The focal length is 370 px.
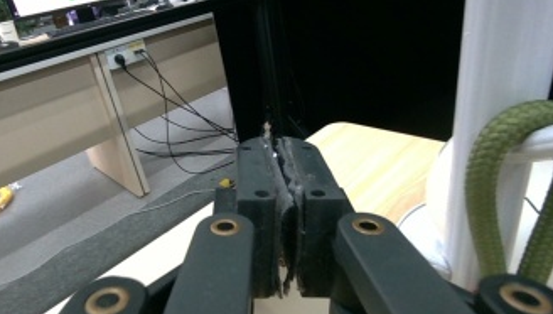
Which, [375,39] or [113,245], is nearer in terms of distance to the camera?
[375,39]

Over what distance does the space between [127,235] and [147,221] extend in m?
0.10

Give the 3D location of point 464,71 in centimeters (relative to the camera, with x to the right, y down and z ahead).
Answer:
(4.8, -2.2, 9.7)

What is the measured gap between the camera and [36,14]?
1.33 metres

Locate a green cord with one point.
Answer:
(484,188)

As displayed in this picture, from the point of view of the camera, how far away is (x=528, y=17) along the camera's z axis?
8.3cm

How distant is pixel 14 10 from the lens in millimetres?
1282

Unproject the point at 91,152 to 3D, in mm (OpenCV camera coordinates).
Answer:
(-966, -21, 1825)

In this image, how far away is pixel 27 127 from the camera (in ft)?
3.79

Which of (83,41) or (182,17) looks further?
(182,17)

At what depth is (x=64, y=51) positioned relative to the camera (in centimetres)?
79.1

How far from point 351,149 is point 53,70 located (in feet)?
3.74

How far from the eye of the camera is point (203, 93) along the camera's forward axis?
5.511 ft

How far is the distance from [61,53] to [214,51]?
94.0 centimetres

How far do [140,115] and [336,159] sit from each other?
119.7 centimetres

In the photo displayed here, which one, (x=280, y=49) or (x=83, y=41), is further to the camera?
(x=280, y=49)

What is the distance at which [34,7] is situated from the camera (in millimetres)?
1325

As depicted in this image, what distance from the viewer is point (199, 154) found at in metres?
1.89
